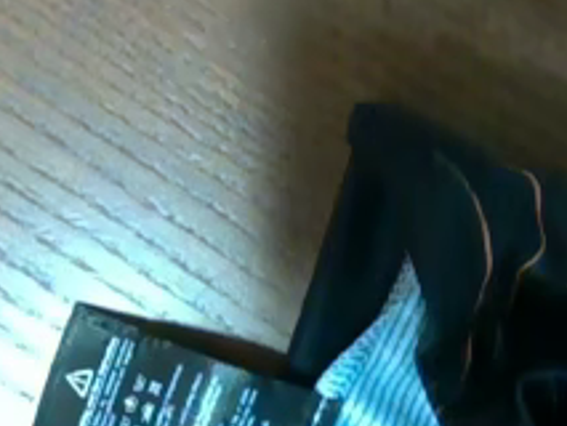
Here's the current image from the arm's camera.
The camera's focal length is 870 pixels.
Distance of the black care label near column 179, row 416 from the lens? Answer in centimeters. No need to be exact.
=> 18
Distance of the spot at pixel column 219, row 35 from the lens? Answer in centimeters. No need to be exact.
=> 17
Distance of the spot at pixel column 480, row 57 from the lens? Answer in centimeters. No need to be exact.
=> 17
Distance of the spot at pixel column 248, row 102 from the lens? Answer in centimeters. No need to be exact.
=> 17
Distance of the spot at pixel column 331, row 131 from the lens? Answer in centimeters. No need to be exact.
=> 18
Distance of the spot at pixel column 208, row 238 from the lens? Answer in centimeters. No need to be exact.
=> 18
